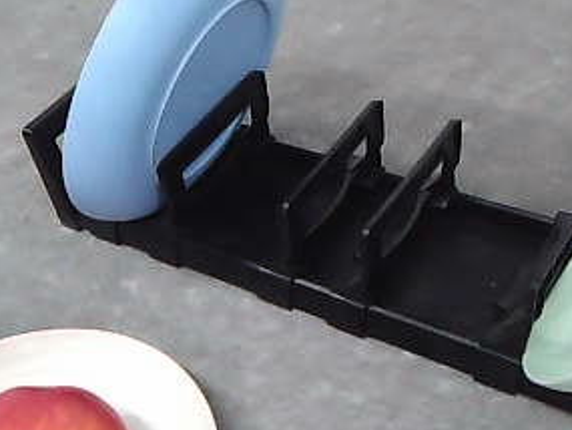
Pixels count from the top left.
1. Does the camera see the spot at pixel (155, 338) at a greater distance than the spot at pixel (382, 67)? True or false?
False.
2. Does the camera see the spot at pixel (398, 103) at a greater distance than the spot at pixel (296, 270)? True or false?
True.
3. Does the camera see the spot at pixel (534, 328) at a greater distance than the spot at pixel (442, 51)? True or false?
False.
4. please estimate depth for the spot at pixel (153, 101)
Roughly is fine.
Around 47 centimetres.
